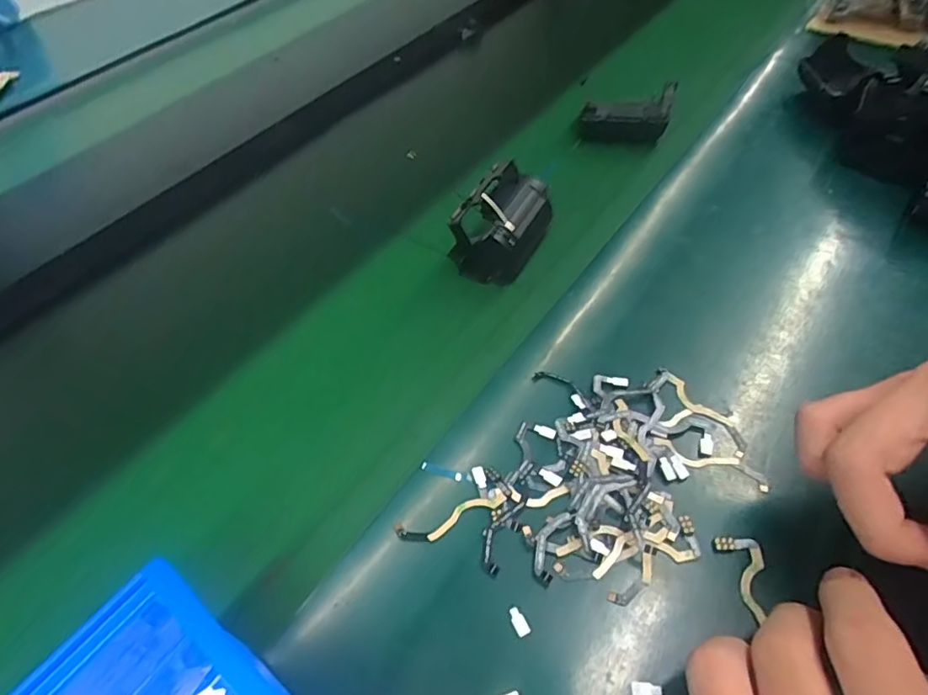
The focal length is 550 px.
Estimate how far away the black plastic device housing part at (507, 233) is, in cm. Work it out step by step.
Edges: (534, 177), (462, 275)
True size ≈ 7.7 cm
Size in pixels = √((534 − 462)² + (275 − 177)²) = 122 px
Distance = focal length × true size ÷ size in pixels = 550 × 7.7 ÷ 122 = 34.7 cm
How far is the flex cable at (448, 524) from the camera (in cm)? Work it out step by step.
Edges: (398, 537), (506, 499)
True size ≈ 5.1 cm
Size in pixels = √((506 − 398)² + (537 − 499)²) = 114 px
Distance = focal length × true size ÷ size in pixels = 550 × 5.1 ÷ 114 = 24.6 cm
